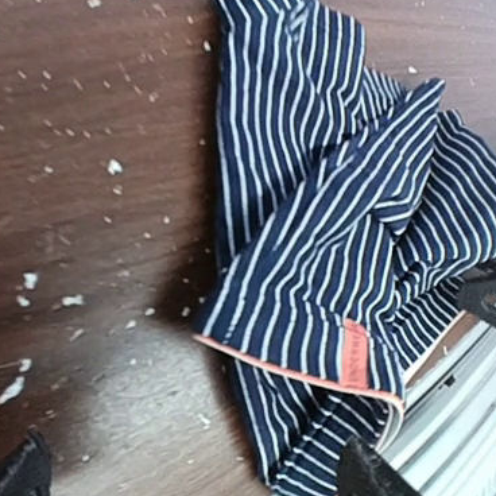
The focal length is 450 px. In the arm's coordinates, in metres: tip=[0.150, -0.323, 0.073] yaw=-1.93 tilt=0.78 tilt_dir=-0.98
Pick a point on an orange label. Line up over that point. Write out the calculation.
Orange label: pixel (356, 343)
Where the gripper would land: (106, 409)
Gap right in the picture ≈ 0.087 m
Gap up in the picture ≈ 0.021 m
Picture right, in the arm's axes = (cos(yaw), sin(yaw)) = (cos(-1.93), sin(-1.93)) = (-0.352, -0.936)
Picture up, in the arm's axes = (-sin(yaw), cos(yaw)) = (0.936, -0.352)
Move = gap right · picture right + gap up · picture up = 0.087 · (-0.352, -0.936) + 0.021 · (0.936, -0.352) = (-0.011, -0.089) m
Target = tip + move = (0.150, -0.323) + (-0.011, -0.089) = (0.139, -0.412) m
Length of the move = √((-0.011)² + (-0.089)²) = 0.090 m
Lined up already (within 0.02 m)? 0.090 ≥ 0.02, so no
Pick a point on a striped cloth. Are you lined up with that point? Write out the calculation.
Striped cloth: pixel (361, 197)
Where the gripper would land: (106, 409)
Gap right in the picture ≈ 0.103 m
Gap up in the picture ≈ 0.081 m
Picture right, in the arm's axes = (cos(yaw), sin(yaw)) = (cos(-1.93), sin(-1.93)) = (-0.352, -0.936)
Picture up, in the arm's axes = (-sin(yaw), cos(yaw)) = (0.936, -0.352)
Move = gap right · picture right + gap up · picture up = 0.103 · (-0.352, -0.936) + 0.081 · (0.936, -0.352) = (0.040, -0.125) m
Target = tip + move = (0.150, -0.323) + (0.040, -0.125) = (0.190, -0.448) m
Length of the move = √(0.040² + (-0.125)²) = 0.131 m
Lined up (within 0.02 m)? 0.131 ≥ 0.02, so no
